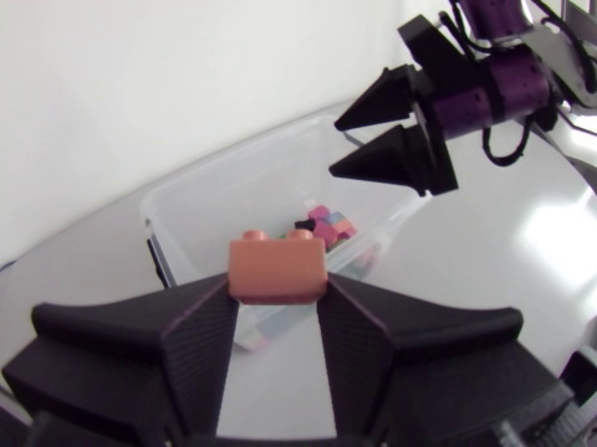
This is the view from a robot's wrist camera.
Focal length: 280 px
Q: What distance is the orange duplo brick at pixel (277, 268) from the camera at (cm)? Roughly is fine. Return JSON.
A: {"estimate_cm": 9}
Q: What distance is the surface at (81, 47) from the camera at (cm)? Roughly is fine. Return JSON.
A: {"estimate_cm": 31}
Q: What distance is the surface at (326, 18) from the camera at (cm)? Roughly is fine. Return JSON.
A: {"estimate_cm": 57}
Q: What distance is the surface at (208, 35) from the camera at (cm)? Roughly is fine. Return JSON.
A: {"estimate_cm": 45}
